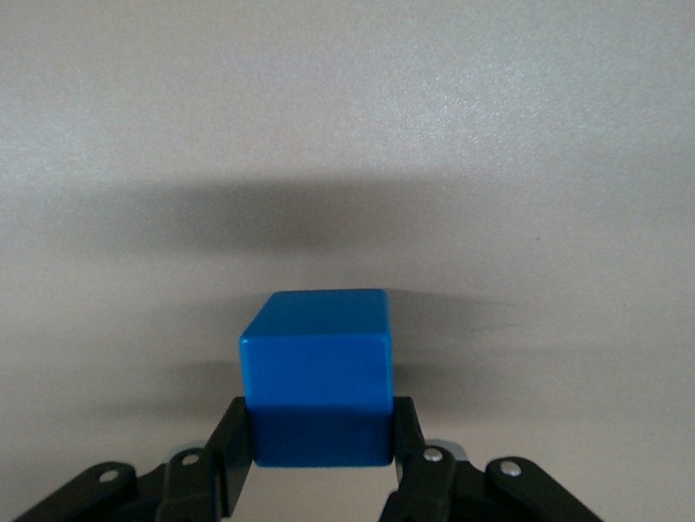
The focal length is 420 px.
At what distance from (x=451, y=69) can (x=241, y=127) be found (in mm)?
84

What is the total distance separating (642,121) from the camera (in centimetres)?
15.8

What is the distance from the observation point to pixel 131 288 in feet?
0.614

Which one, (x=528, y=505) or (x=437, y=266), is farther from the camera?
(x=437, y=266)

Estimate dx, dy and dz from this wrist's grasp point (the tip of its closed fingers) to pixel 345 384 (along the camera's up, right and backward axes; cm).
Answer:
(1.9, 0.9, 2.3)

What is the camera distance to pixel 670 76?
0.154m

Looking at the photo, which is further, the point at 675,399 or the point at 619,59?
the point at 675,399

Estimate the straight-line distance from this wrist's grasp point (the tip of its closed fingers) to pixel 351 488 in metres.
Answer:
0.066

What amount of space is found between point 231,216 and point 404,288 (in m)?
0.079

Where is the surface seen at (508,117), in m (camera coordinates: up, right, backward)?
(0.056, 0.061, -0.161)

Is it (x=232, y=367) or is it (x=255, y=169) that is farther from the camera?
(x=232, y=367)

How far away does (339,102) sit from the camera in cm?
16.3

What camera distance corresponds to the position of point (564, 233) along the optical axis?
0.170 meters

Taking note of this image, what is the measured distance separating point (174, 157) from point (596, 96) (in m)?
0.167

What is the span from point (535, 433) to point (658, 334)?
0.223ft

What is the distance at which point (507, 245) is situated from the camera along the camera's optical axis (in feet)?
0.565

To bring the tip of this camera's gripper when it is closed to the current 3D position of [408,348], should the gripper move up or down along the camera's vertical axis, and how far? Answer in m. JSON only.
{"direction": "up", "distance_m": 0.022}

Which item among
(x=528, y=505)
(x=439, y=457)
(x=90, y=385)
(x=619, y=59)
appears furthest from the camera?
(x=90, y=385)

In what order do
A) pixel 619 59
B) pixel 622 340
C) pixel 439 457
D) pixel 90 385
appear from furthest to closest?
pixel 90 385 → pixel 622 340 → pixel 619 59 → pixel 439 457

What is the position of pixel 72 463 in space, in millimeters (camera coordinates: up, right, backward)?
(-102, -142, -212)

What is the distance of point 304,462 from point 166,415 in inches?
3.58

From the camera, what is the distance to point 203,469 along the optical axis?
109 millimetres

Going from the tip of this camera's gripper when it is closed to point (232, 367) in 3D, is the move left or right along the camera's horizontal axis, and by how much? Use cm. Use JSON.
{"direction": "left", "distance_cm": 4.3}

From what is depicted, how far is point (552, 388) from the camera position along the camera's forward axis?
0.186 meters

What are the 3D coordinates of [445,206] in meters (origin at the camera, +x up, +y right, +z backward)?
(0.023, 0.039, -0.170)

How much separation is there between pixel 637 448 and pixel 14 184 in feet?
0.986

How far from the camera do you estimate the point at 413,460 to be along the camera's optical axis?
0.113m
